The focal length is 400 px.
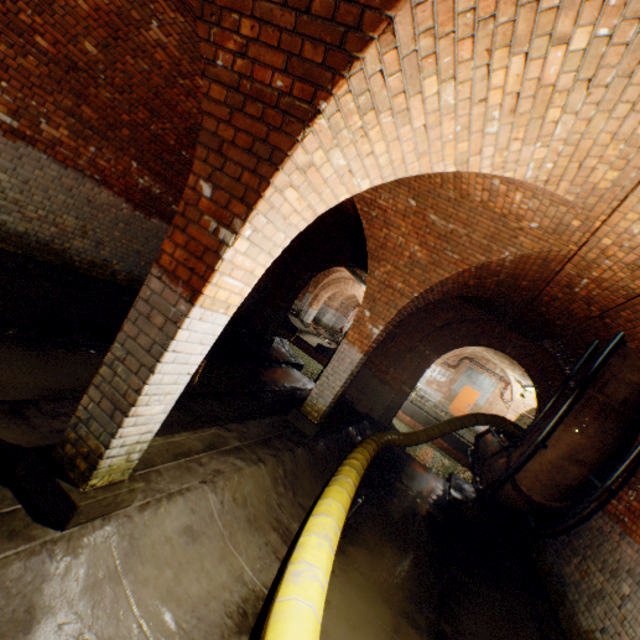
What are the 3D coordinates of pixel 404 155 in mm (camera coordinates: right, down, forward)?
(598, -1176, 2929)

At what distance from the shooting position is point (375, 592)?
490cm

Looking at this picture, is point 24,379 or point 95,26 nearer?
point 24,379

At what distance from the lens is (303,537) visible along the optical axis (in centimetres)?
393

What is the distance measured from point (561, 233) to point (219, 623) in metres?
5.19

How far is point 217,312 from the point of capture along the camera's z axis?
2.86 meters

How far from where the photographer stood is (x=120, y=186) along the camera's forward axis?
7202 mm

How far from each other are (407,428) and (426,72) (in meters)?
23.3

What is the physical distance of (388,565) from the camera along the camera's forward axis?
5690mm

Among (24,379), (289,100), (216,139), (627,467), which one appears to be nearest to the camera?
(289,100)

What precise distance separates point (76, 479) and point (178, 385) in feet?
3.17

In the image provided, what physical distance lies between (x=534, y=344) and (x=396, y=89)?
10024mm

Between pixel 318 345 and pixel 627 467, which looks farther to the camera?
pixel 318 345

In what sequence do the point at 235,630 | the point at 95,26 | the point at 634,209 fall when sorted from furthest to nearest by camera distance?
the point at 95,26, the point at 634,209, the point at 235,630

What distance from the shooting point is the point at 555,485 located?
6.46 m

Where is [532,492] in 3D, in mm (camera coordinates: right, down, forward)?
(3611, 2945, 6733)

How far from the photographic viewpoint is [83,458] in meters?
2.76

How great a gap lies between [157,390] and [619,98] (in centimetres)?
350

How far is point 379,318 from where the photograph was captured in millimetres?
7226

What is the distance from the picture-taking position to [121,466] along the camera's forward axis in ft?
9.68

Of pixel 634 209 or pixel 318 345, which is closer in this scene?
pixel 634 209

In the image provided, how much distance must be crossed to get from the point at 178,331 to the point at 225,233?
72cm

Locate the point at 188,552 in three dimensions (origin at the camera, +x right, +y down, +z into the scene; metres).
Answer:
(-1.17, 2.06, 3.37)
